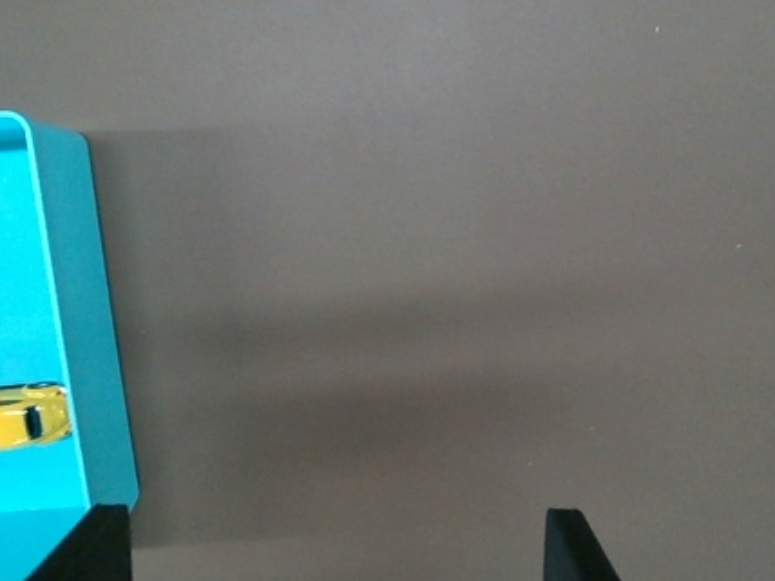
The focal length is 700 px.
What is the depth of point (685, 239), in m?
0.53
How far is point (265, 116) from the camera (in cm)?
52.0
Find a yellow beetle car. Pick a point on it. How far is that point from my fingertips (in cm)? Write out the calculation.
Where the fingertips would meet: at (341, 520), depth ~ 16.4 cm
Yellow beetle car: at (15, 415), depth ~ 51.9 cm
Forward = object depth - fingertip depth = 51.9 - 16.4 = 35.5 cm
Right of the fingertips ~ -26.6 cm
Down from the fingertips ~ 5.7 cm
Straight-line distance = sqrt(forward**2 + right**2 + down**2) = sqrt(35.5**2 + (-26.6)**2 + 5.7**2) = 44.7 cm
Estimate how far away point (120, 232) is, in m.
0.54
